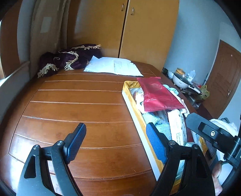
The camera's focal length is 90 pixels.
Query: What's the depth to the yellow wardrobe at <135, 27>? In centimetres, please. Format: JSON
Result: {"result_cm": 49.7}
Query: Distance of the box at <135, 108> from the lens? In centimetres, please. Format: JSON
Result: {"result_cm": 19.8}
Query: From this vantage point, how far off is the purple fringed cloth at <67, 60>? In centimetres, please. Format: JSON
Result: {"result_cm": 39.0}
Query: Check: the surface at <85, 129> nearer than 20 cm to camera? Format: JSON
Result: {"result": true}
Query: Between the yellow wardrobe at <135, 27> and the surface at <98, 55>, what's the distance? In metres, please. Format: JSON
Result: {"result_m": 0.335}
